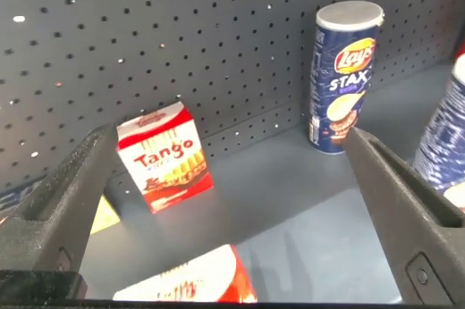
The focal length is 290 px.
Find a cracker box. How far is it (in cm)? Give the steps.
Pixel: (160, 152)
Edges: (129, 172), (200, 142)
Apparent span = sqrt((200 - 129)^2 + (172 - 142)^2) = 77 px
Real span ≈ 10.1 cm
Depth = focal length * real span / apparent span = 290 * 10.1 / 77 = 38.0 cm
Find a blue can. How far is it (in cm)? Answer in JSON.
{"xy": [349, 20], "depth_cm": 33.7}
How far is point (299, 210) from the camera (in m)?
0.404
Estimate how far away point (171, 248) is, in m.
0.398
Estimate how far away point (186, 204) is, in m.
0.447
